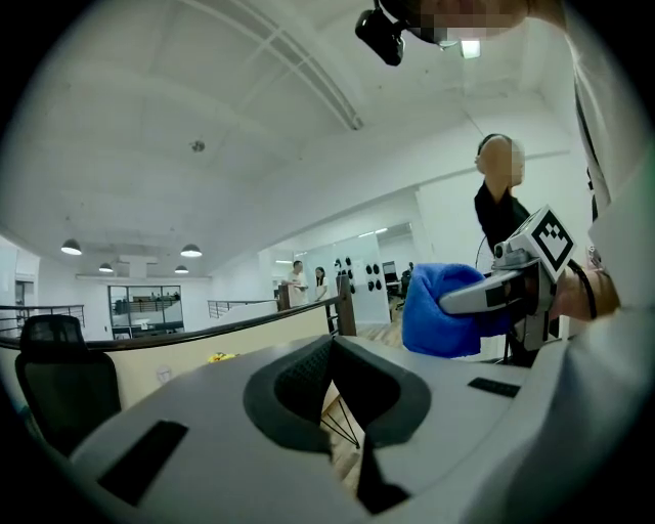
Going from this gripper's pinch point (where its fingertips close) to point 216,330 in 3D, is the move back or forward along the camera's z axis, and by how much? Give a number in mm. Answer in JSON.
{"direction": "forward", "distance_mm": 640}

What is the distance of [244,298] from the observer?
163.58 inches

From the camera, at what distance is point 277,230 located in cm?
282.7

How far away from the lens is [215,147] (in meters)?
1.89

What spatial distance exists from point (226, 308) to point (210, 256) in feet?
6.52

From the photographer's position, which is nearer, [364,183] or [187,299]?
[364,183]

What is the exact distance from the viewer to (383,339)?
2681 mm

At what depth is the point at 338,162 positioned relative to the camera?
2.12 m

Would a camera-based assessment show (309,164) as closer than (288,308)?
Yes

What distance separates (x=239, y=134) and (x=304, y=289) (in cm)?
306.0

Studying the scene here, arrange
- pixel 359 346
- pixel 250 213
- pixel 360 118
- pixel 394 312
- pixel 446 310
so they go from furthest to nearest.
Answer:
pixel 394 312, pixel 250 213, pixel 360 118, pixel 446 310, pixel 359 346

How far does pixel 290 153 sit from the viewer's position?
2479mm

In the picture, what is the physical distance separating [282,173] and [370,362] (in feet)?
11.20

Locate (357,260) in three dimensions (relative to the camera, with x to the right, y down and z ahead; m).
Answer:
(0.755, 0.016, 4.004)

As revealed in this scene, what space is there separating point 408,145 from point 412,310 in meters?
2.22

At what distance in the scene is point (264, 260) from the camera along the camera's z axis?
3.82 metres

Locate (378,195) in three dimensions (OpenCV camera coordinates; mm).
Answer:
(602, -785, 1762)

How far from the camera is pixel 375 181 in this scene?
5.864 ft

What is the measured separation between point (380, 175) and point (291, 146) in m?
1.75

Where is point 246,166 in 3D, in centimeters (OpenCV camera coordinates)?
(-160.9, -182.2, 251.5)

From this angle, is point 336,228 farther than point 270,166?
Yes

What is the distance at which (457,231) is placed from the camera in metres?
1.32

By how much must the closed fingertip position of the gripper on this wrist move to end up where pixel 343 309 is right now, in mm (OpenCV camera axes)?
(184, 616, 1894)

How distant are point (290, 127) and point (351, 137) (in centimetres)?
99.0

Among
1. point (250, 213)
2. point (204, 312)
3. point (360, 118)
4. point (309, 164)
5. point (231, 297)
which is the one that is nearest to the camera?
point (360, 118)

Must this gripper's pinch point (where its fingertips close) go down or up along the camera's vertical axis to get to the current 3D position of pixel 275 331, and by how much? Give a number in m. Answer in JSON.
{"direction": "down", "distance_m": 0.474}

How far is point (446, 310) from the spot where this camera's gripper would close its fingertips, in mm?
130
